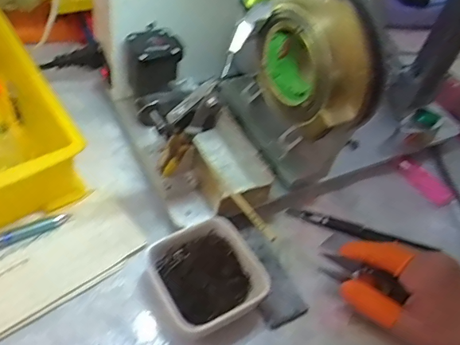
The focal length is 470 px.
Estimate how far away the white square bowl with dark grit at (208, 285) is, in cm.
37.4
